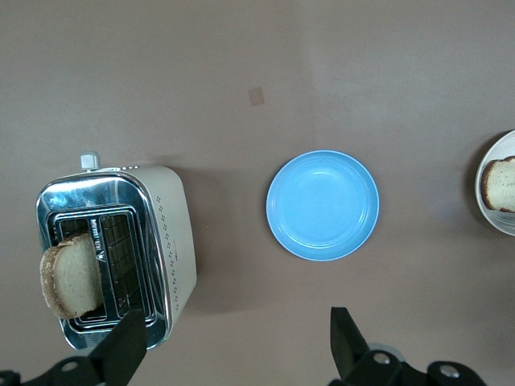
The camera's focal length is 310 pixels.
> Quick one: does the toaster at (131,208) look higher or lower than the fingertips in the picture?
Higher
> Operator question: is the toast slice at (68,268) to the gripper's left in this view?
Yes
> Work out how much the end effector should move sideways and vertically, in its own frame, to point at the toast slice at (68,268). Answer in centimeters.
Left: 22.4cm and down: 4.5cm
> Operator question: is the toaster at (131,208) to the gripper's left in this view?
Yes
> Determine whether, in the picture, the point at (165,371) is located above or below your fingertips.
Below
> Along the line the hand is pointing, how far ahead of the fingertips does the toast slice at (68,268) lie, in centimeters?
21.0cm
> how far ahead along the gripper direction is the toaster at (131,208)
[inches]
9.0in
